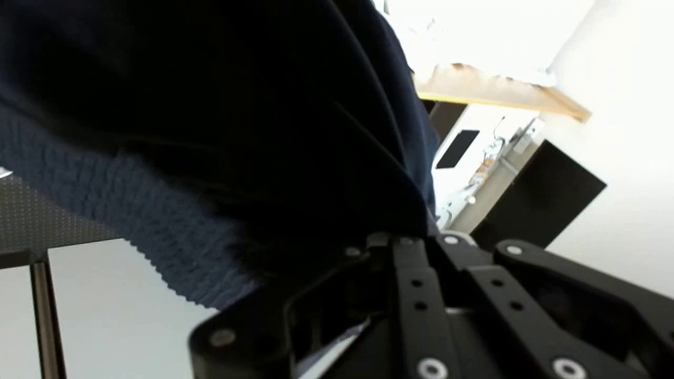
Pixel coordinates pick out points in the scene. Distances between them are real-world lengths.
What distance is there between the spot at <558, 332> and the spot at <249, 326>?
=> Estimated: 2.6 in.
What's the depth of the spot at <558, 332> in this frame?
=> Roughly 3.0 in.
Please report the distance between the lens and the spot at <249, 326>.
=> 3.5 in.
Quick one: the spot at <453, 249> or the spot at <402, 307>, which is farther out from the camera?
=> I think the spot at <453, 249>.
